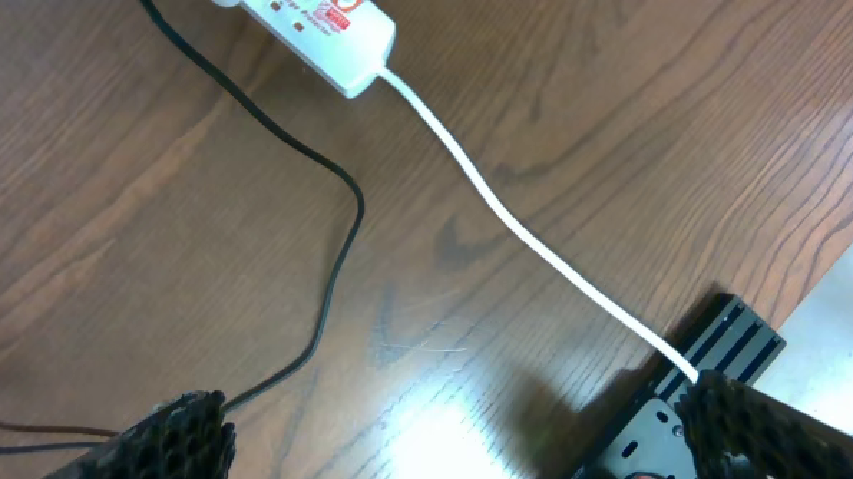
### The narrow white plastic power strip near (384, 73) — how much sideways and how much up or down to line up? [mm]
44 millimeters left and 51 millimeters up

